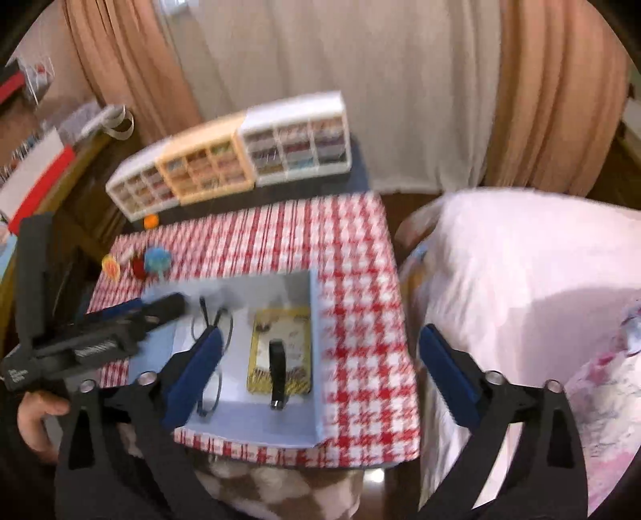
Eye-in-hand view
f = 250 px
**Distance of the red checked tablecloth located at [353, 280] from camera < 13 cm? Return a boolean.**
false

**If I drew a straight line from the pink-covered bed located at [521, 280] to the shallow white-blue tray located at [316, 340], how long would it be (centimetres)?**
32.7 cm

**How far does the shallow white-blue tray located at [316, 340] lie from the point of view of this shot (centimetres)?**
19.3 cm

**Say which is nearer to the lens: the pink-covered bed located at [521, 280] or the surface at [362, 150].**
the pink-covered bed located at [521, 280]

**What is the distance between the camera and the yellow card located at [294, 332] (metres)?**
0.265 m

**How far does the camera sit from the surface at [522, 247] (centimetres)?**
31.7 cm

